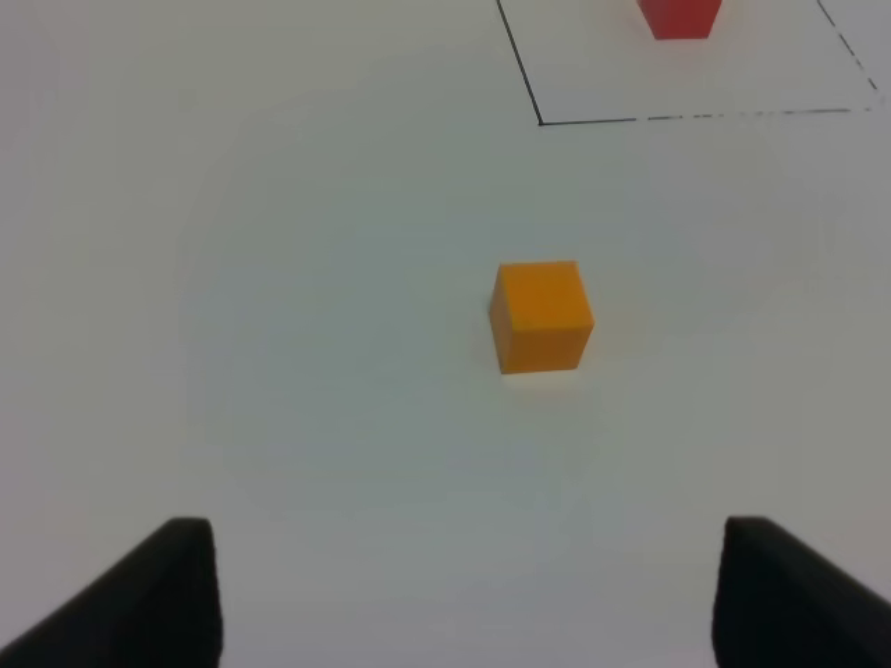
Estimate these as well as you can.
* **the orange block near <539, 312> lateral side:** right
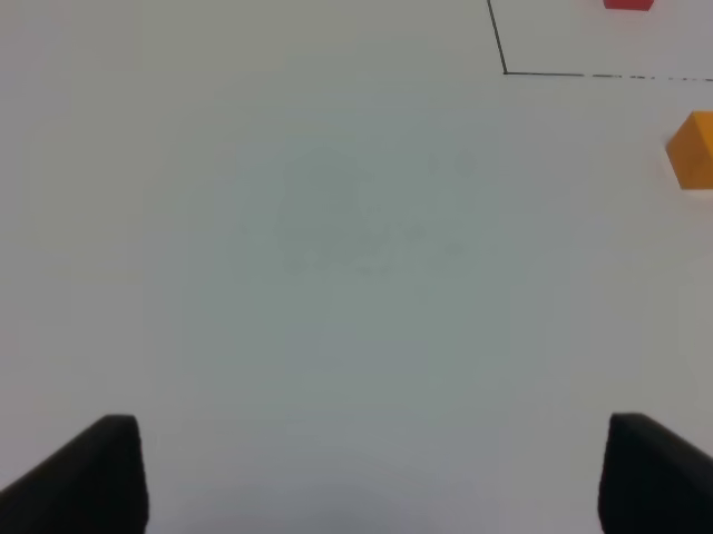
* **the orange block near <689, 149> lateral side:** right
